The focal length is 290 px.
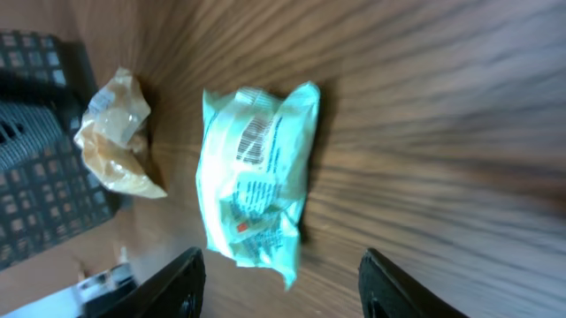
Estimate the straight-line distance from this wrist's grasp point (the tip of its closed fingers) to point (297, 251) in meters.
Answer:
0.072

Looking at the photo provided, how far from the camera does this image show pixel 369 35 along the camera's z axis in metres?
0.114

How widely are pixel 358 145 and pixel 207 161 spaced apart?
0.075 meters

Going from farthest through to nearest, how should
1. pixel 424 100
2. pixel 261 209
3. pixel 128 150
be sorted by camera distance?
pixel 128 150
pixel 261 209
pixel 424 100

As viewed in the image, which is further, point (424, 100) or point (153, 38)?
point (153, 38)

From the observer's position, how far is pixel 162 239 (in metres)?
0.459

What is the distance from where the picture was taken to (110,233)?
0.873m

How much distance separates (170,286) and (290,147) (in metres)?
0.080

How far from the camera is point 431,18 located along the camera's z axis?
97 mm

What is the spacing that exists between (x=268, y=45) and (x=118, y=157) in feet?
0.946

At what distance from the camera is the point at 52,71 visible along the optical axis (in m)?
0.475

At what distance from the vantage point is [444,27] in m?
0.095

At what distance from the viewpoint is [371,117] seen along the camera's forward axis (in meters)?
0.123

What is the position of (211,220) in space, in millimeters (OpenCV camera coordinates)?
(-37, 34, 153)

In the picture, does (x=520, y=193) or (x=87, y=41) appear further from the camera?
(x=87, y=41)

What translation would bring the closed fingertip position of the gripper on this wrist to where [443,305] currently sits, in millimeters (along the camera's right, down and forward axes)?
(34, -4, -36)

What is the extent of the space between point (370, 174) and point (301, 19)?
3.17 inches

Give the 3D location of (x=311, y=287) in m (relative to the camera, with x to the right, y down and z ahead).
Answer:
(0.021, 0.087, 0.190)

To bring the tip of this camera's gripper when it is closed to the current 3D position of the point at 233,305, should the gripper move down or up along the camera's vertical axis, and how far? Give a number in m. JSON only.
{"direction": "down", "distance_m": 0.123}

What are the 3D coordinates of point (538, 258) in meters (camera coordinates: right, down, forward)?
(0.084, 0.033, 0.092)

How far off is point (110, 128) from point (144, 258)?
0.422 meters

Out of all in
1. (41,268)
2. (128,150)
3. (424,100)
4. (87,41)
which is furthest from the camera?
(41,268)

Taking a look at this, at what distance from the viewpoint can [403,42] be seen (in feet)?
0.346

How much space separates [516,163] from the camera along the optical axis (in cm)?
9.0

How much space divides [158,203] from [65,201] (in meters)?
0.196

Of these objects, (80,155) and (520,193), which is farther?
(80,155)

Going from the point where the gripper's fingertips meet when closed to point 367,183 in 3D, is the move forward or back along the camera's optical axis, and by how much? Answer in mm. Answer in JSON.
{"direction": "forward", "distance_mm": 40}
